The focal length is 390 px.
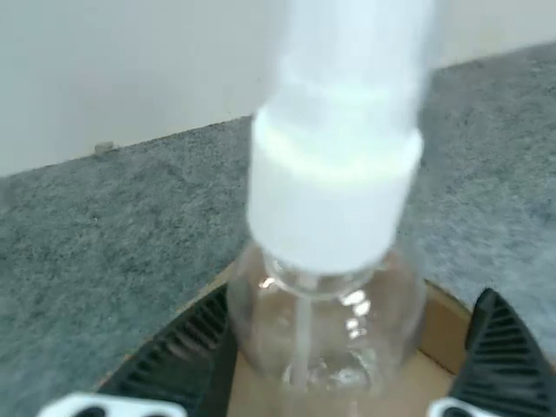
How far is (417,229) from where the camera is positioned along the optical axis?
0.18 m

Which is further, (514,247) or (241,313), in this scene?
(514,247)

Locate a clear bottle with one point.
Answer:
(326, 330)

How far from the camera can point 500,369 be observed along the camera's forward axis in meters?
0.08

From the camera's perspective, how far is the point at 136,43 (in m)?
0.20

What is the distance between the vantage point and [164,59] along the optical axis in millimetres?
213

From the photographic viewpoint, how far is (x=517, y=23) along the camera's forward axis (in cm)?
24.3

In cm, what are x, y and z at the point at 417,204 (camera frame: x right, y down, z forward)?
(6.3, -0.2, 19.1)

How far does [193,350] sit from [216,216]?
11.5 cm

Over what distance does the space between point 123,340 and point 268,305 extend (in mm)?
99

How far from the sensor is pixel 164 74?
21.9 cm

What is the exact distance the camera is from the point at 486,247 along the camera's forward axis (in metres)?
0.17

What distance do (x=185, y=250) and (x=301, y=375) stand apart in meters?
0.11

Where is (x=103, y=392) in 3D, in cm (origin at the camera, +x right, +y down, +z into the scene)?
(-3.6, 3.6, 7.6)

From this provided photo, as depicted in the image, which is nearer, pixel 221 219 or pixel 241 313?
pixel 241 313

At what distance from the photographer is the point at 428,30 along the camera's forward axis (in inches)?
9.17
